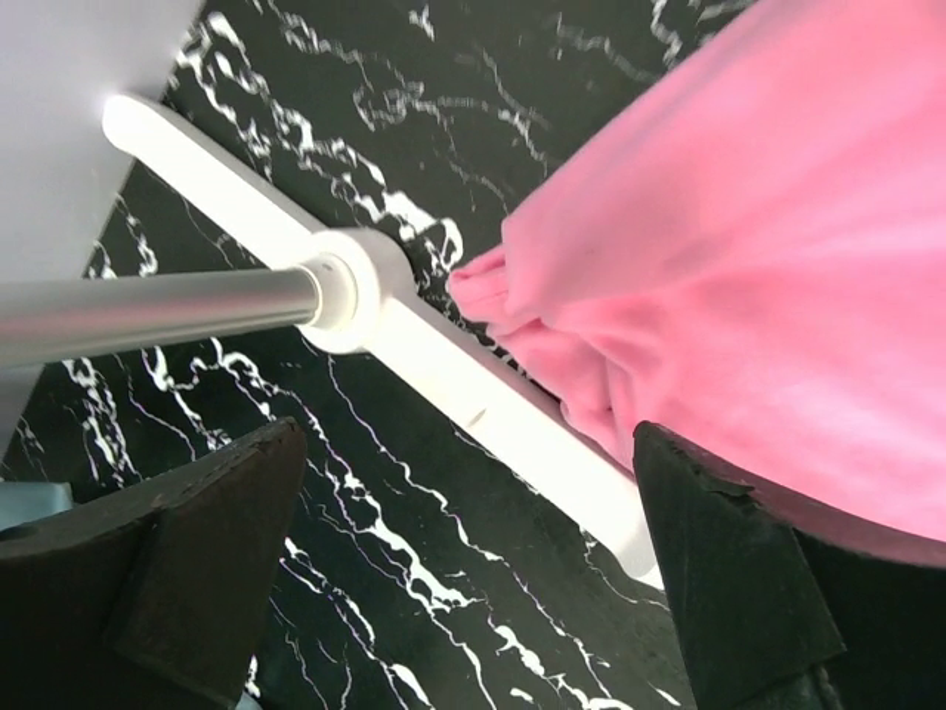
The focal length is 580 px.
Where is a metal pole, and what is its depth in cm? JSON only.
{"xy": [53, 321], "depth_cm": 16.0}
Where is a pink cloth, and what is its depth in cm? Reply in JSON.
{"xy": [725, 277], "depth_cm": 17.2}
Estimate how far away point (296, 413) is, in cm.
31.7
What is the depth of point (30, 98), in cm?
29.6
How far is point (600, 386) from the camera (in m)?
0.207
